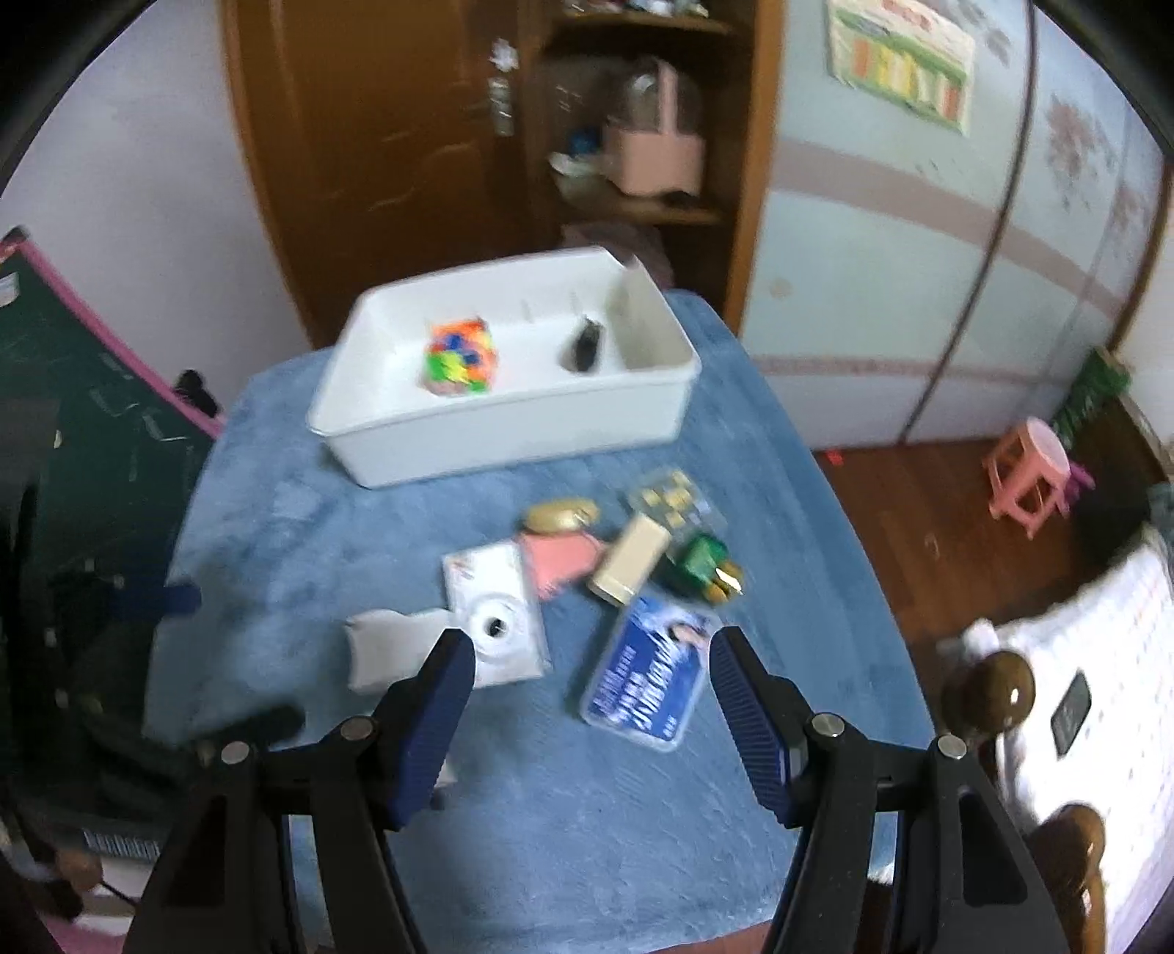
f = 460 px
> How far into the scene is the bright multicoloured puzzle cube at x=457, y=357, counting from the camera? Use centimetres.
38.3 cm or so.
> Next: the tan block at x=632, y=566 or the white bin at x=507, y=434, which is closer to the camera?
The tan block.
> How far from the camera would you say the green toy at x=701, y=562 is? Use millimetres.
Roughly 276 mm.
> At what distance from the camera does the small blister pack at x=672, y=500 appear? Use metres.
Roughly 0.313 m from the viewpoint.
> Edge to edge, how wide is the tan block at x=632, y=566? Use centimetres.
Around 3.0 cm across.
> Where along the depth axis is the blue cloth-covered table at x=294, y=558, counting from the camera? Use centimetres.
I'd say 32.1 cm.
